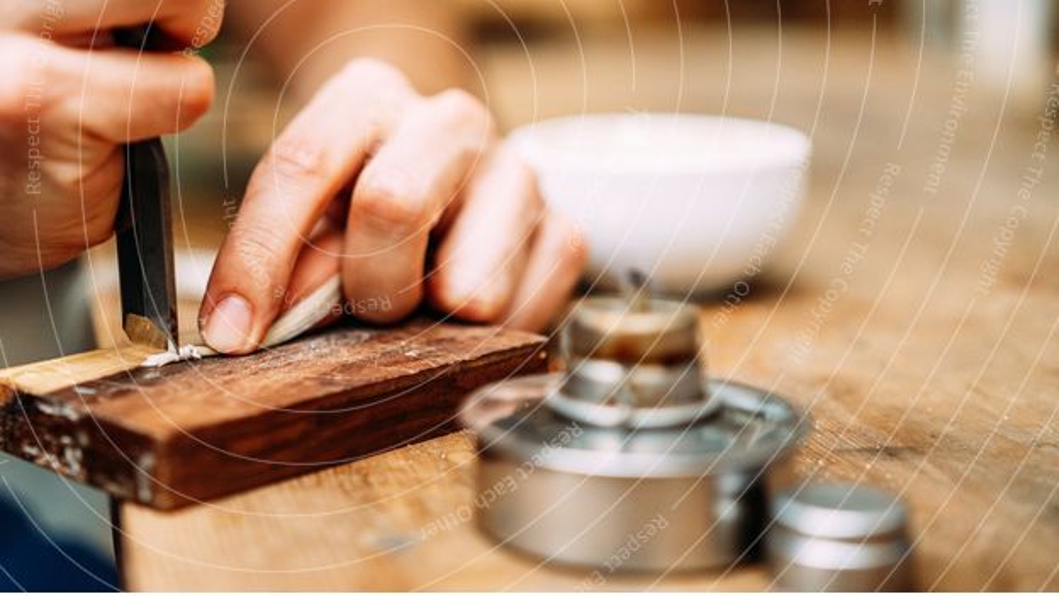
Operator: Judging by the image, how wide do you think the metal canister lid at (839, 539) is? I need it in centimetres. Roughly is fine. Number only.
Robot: 3
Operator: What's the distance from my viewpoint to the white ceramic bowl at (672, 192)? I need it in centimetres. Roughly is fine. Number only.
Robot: 49
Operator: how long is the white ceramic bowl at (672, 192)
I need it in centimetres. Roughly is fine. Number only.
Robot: 8
